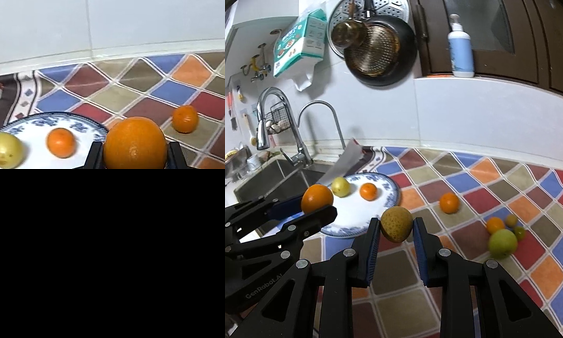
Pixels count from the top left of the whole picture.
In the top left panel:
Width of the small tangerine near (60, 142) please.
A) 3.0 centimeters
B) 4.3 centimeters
B
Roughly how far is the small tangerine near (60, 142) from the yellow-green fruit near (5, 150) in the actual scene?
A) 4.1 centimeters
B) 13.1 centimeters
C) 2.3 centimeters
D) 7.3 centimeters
D
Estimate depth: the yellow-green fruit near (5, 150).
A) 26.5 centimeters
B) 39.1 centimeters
A
